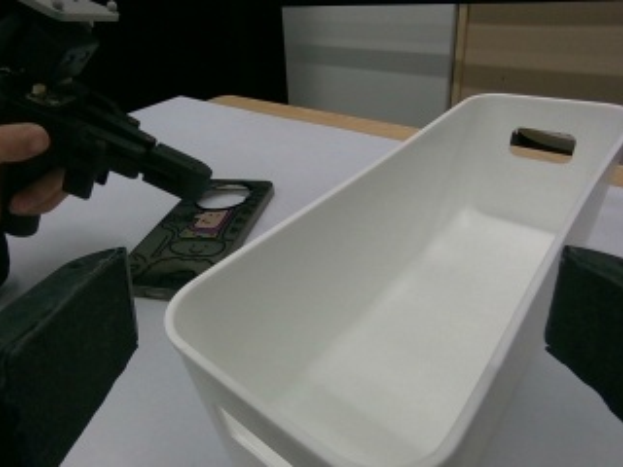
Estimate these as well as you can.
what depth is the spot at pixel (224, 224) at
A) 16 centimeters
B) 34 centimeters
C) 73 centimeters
B) 34 centimeters
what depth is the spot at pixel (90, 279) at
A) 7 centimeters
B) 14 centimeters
A) 7 centimeters
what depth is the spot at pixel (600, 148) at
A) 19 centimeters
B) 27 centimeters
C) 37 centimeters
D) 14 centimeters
B) 27 centimeters
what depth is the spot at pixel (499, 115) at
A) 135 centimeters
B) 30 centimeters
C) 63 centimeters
B) 30 centimeters
